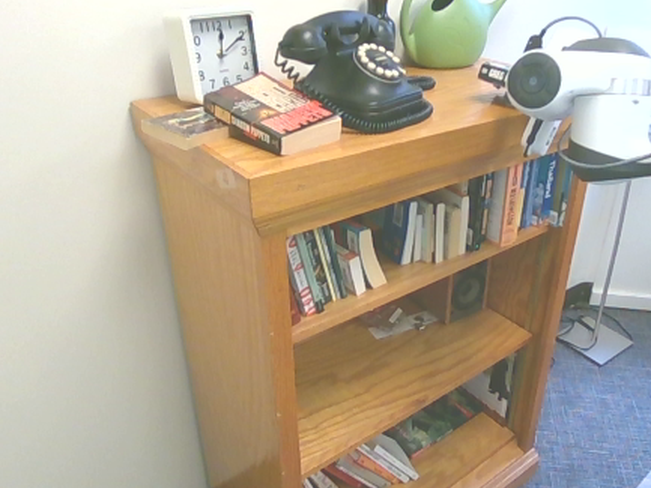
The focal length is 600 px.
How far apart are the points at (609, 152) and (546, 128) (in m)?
0.181
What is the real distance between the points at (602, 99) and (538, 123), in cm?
16.3
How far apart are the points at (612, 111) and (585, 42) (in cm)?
9.6
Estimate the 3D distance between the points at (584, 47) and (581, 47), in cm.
0.4
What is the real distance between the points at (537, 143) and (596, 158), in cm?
17.8
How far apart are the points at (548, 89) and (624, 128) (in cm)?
10.7
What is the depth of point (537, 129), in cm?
89.4
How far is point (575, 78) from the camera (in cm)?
72.0
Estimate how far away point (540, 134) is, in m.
0.909
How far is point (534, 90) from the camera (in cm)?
73.3
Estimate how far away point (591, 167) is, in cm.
75.0
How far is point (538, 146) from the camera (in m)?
0.915
